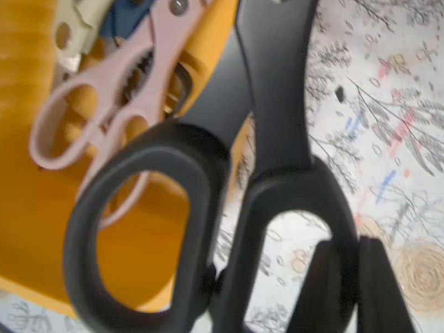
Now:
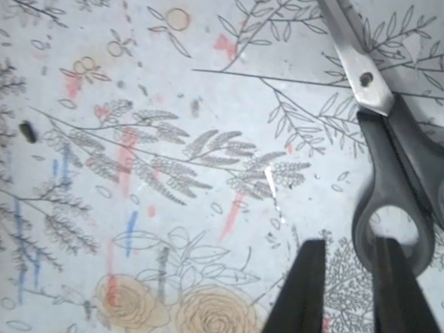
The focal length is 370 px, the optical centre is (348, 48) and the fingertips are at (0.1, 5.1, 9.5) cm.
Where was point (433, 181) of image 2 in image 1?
out of view
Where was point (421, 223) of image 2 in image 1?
out of view
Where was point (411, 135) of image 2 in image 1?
out of view
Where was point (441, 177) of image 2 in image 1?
out of view
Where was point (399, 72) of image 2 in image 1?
out of view
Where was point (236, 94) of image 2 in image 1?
out of view
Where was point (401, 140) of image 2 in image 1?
out of view
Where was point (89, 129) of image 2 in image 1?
[383, 103]
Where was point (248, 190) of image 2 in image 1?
out of view
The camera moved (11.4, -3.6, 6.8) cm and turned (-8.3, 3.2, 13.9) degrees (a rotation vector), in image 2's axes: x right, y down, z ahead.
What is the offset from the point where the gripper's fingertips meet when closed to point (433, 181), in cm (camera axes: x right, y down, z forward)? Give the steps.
Match in image 1: out of view, so can't triangulate
Depth ≈ 13.6 cm
Right of the camera ≈ 3.2 cm
Down from the camera ≈ 4.6 cm
Offset = (right, down, depth) - fingertips = (3.2, 4.6, 13.6) - (0.1, 5.1, 9.5) = (3.1, -0.5, 4.1) cm
Between the fingers? no
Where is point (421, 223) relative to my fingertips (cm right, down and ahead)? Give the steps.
Match in image 1: out of view, so can't triangulate
Depth ≈ 14.1 cm
Right of the camera ≈ 2.8 cm
Down from the camera ≈ 6.2 cm
Offset = (right, down, depth) - fingertips = (2.8, 6.2, 14.1) - (0.1, 5.1, 9.5) = (2.7, 1.1, 4.6) cm
Between the fingers? no
